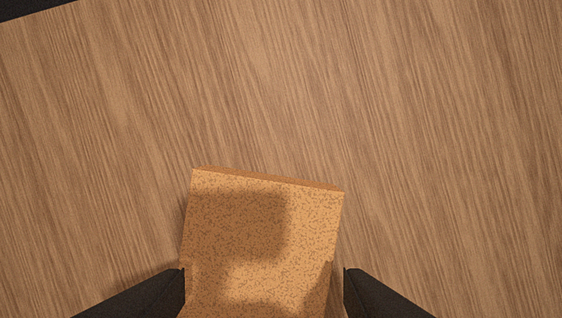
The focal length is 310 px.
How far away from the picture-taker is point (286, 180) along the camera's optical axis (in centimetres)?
17.6

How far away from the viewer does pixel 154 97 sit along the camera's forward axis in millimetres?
195

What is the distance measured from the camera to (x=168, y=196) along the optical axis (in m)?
0.198

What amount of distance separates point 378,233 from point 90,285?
7.36 inches

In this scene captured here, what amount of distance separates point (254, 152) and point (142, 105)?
0.248 feet

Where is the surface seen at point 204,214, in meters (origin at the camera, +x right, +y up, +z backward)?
(-0.040, -0.029, -0.163)

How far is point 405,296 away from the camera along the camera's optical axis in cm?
20.1

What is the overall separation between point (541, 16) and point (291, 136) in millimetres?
169

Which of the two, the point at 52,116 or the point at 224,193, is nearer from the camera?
the point at 224,193

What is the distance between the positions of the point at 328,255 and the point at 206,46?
142mm

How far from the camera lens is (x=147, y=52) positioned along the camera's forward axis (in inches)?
7.61

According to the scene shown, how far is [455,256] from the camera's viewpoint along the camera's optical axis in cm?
20.0

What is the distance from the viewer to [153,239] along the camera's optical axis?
19.9 cm

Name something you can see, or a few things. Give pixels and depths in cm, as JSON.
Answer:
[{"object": "box", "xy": [258, 244], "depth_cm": 16.3}]

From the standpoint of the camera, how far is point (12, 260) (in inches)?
7.86

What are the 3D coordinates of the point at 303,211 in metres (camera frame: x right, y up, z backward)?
(0.011, -0.027, -0.163)

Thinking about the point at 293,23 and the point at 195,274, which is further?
the point at 293,23

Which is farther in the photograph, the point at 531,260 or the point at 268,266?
the point at 531,260
